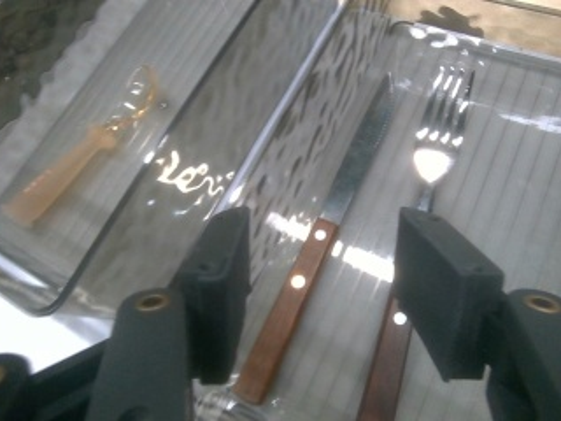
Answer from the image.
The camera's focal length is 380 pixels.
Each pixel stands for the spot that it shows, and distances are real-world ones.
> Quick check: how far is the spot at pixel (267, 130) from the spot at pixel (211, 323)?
10.1 cm
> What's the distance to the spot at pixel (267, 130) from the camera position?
15.9 cm
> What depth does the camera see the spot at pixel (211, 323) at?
7.5 cm
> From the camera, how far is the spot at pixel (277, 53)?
22.2 cm
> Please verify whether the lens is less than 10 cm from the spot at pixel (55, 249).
no
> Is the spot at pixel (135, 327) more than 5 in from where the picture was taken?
no
